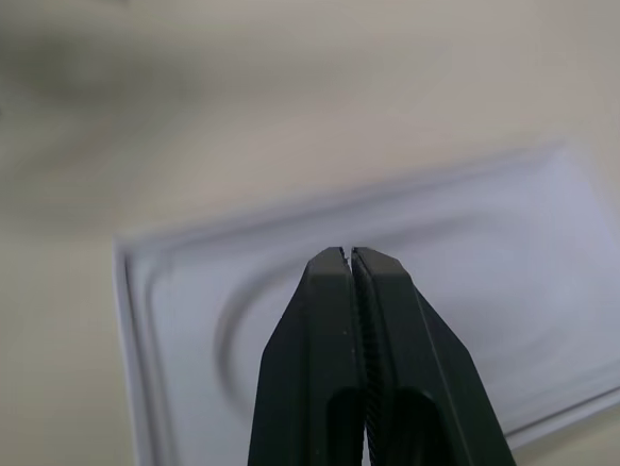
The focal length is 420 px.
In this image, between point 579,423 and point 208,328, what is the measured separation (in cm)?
11.3

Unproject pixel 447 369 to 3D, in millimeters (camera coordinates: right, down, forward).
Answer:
(20, 20, 61)

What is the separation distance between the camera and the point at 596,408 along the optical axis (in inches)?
4.87

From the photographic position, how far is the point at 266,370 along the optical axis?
0.207ft

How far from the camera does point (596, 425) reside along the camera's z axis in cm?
12.1

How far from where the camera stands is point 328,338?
0.208 feet

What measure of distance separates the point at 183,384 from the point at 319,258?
0.216 ft

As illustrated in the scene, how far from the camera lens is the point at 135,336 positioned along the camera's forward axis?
128 millimetres

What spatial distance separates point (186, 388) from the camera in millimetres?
122

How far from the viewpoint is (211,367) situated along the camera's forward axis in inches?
4.90

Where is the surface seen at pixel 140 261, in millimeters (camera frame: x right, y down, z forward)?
(-56, 9, 139)

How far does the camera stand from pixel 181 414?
0.119 meters

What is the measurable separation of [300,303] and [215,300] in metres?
0.068

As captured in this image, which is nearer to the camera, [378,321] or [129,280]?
[378,321]

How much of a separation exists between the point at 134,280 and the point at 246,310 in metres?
0.038

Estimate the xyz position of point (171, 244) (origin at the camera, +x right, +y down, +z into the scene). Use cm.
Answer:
(-4.6, 0.4, 14.1)

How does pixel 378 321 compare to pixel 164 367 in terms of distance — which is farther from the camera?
pixel 164 367

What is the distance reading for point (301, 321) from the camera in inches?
2.68

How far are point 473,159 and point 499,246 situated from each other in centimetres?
3.9
